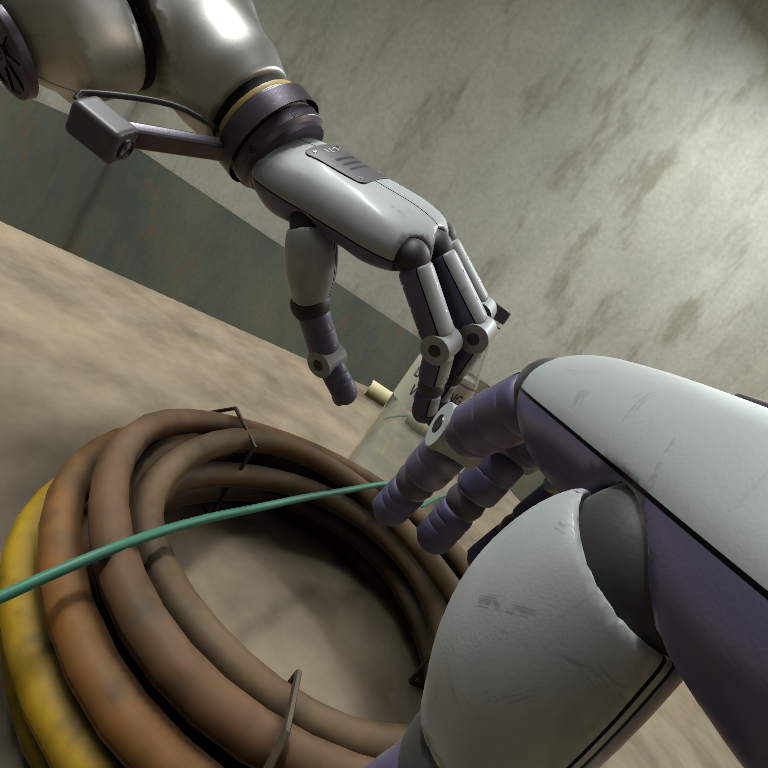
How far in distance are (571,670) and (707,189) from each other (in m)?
2.60

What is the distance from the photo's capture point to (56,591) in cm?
19.1

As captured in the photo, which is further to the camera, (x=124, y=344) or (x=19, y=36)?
(x=124, y=344)

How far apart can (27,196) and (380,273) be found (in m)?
1.36

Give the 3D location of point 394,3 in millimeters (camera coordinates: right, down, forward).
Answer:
(41, -1485, 2076)

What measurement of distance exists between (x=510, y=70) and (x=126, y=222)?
67.70 inches

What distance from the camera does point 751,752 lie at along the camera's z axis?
53 millimetres

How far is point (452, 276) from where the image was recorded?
0.936ft

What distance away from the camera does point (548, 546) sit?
0.256ft

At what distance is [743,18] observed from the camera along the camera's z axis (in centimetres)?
203.1

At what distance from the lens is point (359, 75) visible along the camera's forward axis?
2.14m

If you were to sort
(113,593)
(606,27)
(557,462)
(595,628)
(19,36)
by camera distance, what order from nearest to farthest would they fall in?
(595,628) < (557,462) < (113,593) < (19,36) < (606,27)

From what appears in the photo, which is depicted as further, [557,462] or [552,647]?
[557,462]

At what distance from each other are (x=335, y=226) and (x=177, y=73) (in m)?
0.12

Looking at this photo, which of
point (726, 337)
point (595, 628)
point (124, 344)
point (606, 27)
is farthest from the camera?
point (726, 337)

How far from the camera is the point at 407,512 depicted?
200 millimetres

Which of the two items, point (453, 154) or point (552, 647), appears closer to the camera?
point (552, 647)

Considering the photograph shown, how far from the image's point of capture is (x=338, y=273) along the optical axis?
232.0cm

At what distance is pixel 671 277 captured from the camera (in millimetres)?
2257

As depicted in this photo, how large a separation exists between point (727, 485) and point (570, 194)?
2.40m

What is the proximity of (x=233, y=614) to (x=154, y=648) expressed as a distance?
0.432ft

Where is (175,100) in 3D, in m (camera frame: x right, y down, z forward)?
(-0.117, -0.159, 0.298)

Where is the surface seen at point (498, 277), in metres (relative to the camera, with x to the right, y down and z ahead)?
(0.493, -0.459, 2.291)
